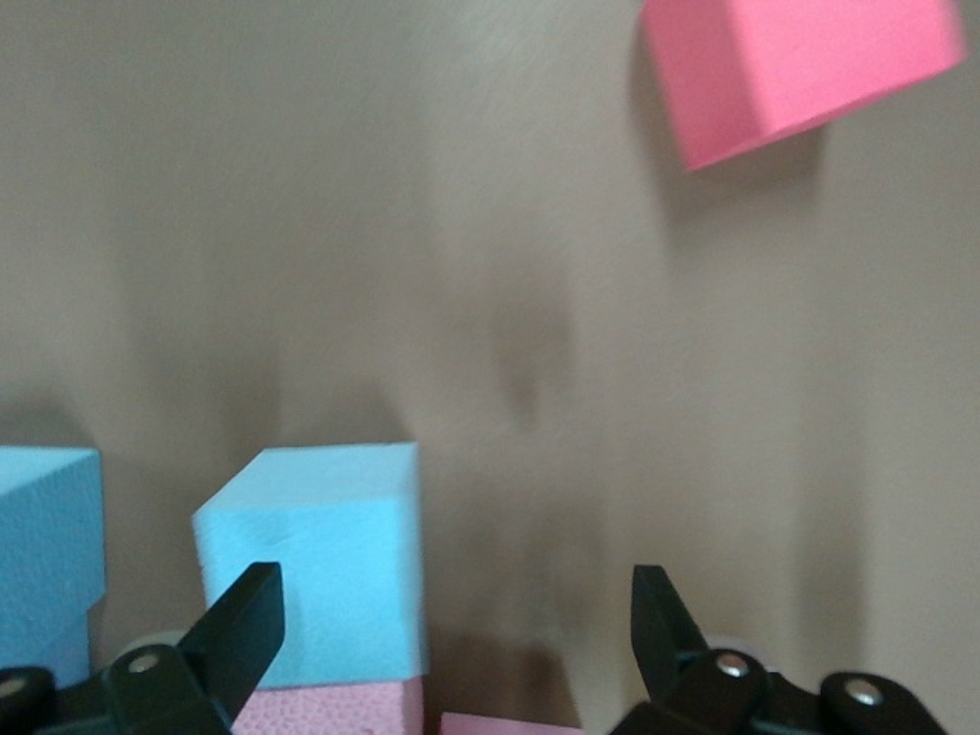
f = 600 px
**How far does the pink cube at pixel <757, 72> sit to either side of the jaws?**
About 8.4 centimetres right.

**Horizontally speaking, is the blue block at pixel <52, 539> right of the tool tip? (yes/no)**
no

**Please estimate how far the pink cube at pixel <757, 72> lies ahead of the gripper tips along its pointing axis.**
1.5 centimetres forward.

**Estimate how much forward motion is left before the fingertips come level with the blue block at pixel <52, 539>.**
About 3.5 centimetres along the axis.

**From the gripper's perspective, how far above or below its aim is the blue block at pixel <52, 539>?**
Go 0.3 centimetres up.

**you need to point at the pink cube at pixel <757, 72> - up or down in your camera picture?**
Head up to aim at the pink cube at pixel <757, 72>.

